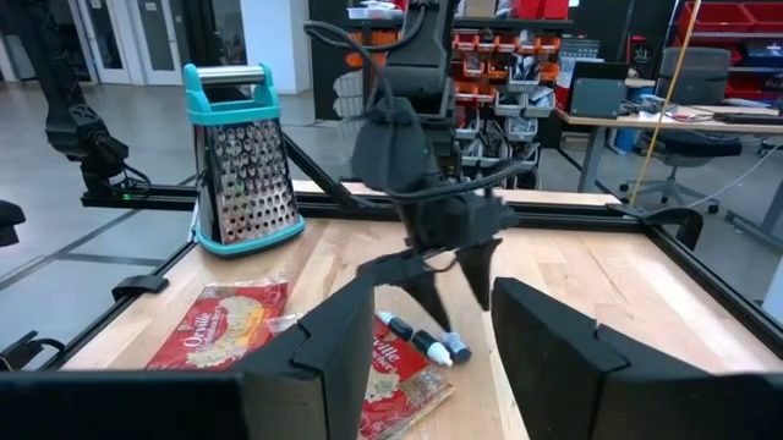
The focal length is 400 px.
Which direction should the teal grater be pushed, toward the camera or away from the camera, so it ends up the same distance from the lens as the white cap at pixel (438, 355)?
toward the camera
Relative to the teal grater, is steering to the right a move toward or away from it?
away from
In the camera image, is it false that the white cap at pixel (438, 355) isn't on the teal grater's right?
yes
Moving straight at a fixed speed, which of the white cap at pixel (438, 355) or the teal grater would take the camera more seconds to touch?
the teal grater
